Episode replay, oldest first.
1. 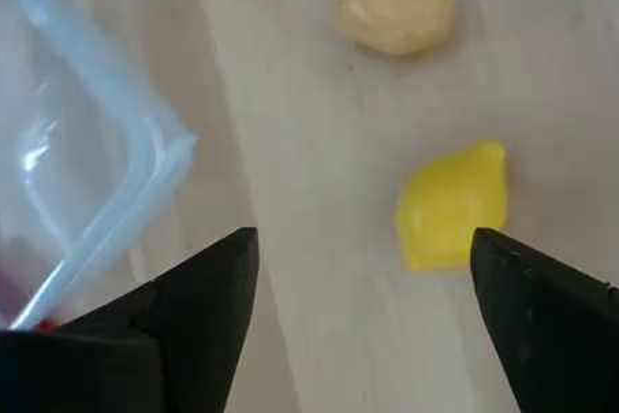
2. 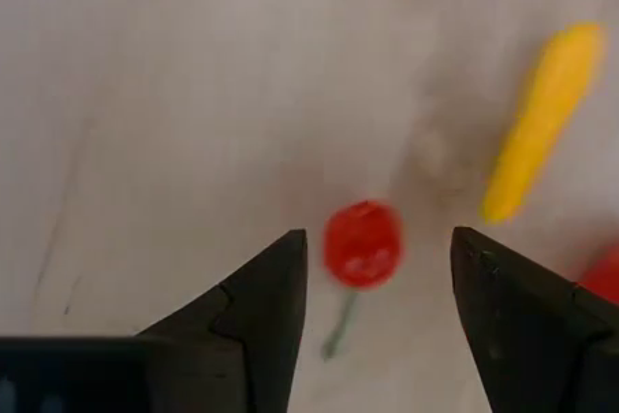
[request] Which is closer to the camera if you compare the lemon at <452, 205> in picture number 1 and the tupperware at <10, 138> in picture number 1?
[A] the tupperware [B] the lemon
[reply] B
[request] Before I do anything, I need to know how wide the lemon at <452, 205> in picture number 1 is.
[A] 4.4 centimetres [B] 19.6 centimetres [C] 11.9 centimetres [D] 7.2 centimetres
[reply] A
